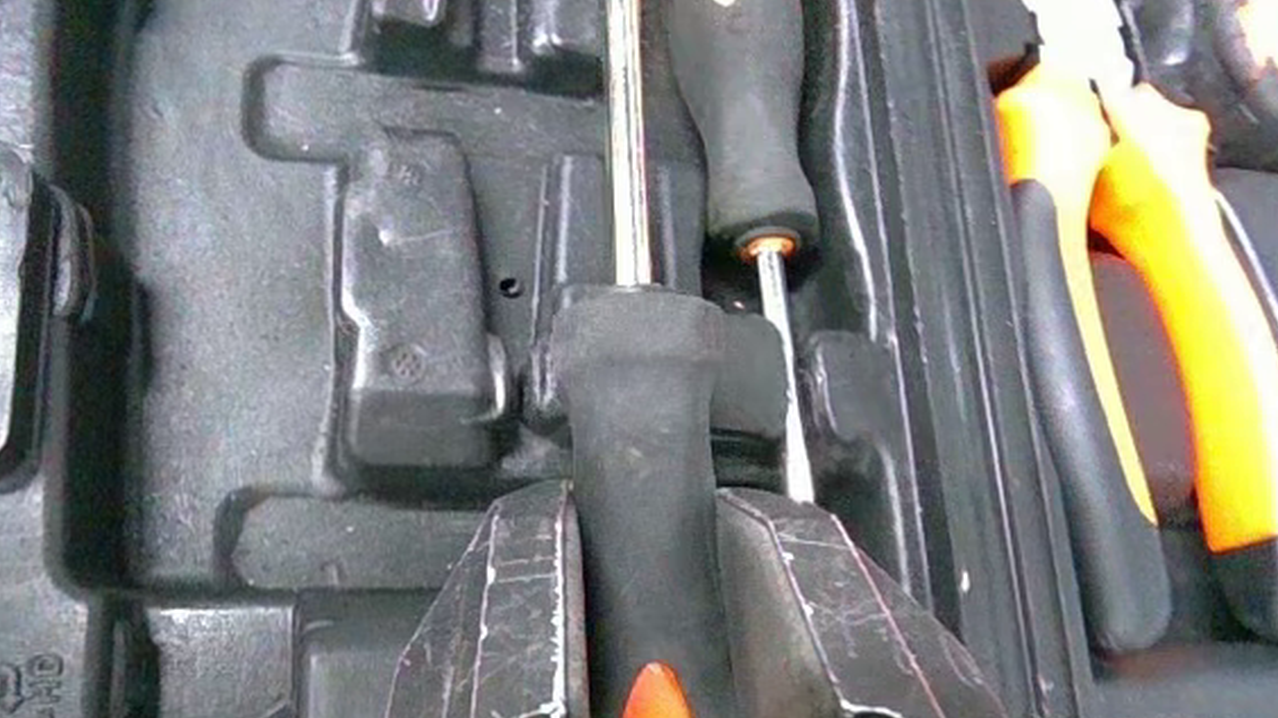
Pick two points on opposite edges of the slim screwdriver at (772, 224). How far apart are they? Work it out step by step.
Physical size ≈ 1.7 cm
Edge pixels: (708, 230), (817, 221)
Size in pixels = √((817 − 708)² + (230 − 221)²) = 109 px
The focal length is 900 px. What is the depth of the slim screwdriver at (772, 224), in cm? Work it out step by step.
Distance = focal length × physical size / size in pixels = 900 × 1.7 / 109 = 14.0 cm
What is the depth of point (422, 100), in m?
0.140
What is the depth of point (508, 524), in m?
0.098
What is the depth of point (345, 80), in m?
0.140
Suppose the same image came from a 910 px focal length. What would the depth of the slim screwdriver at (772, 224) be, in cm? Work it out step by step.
Distance = focal length × physical size / size in pixels = 910 × 1.7 / 109 = 14.2 cm
